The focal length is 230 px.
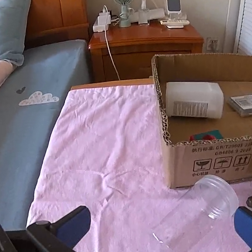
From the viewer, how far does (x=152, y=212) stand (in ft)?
0.798

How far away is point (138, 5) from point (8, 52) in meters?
0.690

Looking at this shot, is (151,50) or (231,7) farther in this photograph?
(231,7)

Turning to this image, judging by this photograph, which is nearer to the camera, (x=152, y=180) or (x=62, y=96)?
(x=152, y=180)

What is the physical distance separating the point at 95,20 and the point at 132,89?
83.1 centimetres

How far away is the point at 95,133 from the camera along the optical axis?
0.358 meters

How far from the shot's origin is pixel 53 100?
0.620 m

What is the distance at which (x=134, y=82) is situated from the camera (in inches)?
18.58

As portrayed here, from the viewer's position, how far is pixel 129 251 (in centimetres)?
21.1

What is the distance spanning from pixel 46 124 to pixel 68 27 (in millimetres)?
645

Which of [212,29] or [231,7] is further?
[212,29]

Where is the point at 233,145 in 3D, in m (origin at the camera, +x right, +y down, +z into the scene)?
(0.108, 0.018, 0.213)

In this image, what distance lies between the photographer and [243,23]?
1.091 metres

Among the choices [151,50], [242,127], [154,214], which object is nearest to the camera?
[154,214]

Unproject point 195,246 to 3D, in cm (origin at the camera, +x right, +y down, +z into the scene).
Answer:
(6.8, 12.3, 20.4)

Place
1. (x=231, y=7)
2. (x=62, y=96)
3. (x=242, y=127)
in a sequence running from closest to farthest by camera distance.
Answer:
(x=242, y=127) → (x=62, y=96) → (x=231, y=7)

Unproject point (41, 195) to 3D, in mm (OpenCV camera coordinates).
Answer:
(-113, 86, 277)

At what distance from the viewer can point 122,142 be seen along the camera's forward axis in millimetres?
335

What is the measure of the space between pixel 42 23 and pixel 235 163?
1.057 m

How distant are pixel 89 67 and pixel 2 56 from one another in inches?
14.96

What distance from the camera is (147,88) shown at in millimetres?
442

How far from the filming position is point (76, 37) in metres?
1.013

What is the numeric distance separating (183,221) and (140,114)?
0.199 m
